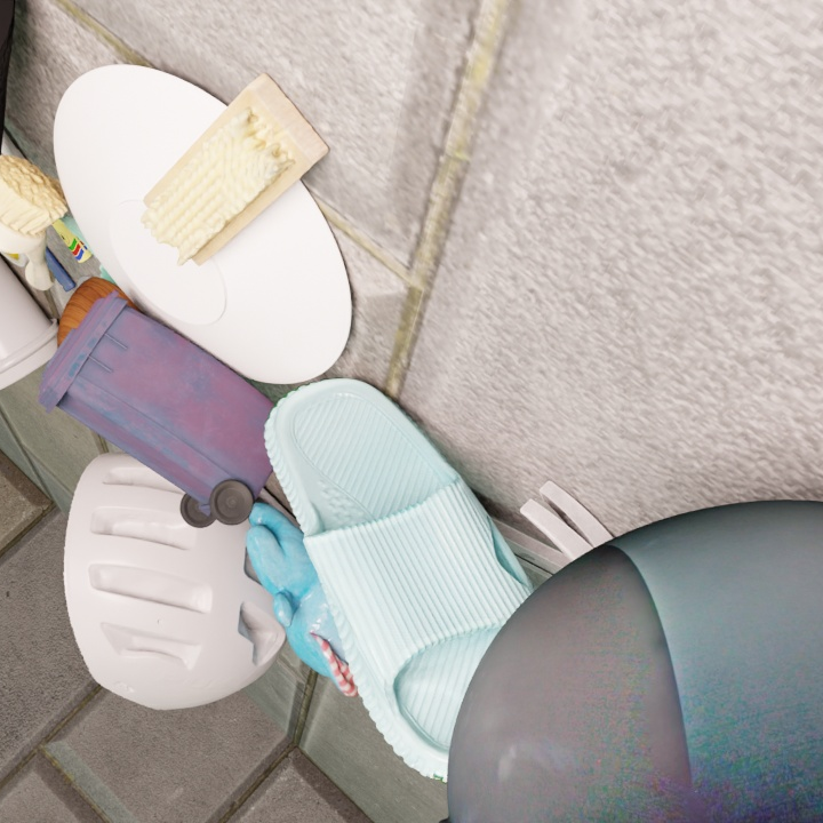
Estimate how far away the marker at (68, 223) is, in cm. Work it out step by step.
Edges: (4, 133), (88, 262)
True size across the view ≈ 13.1 cm
Size in pixels = √((88 - 4)² + (262 - 133)²) = 154 px
Focal length ≈ 1050 px
Depth = focal length × true size / size in pixels = 1050 × 13.1 / 154 = 89.3 cm
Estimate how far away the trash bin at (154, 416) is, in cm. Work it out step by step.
Edges: (61, 317), (267, 481)
True size across the view ≈ 17.9 cm
Size in pixels = √((267 - 61)² + (481 - 317)²) = 263 px
Depth = focal length × true size / size in pixels = 1050 × 17.9 / 263 = 71.5 cm
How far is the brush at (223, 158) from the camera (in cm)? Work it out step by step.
Edges: (156, 240), (297, 107)
True size across the view ≈ 10.0 cm
Size in pixels = √((297 - 156)² + (240 - 107)²) = 194 px
Depth = focal length × true size / size in pixels = 1050 × 10.0 / 194 = 54.1 cm
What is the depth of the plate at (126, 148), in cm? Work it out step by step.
Edges: (68, 87), (336, 362)
True size across the view ≈ 23.4 cm
Size in pixels = √((336 - 68)² + (362 - 87)²) = 384 px
Depth = focal length × true size / size in pixels = 1050 × 23.4 / 384 = 64.0 cm
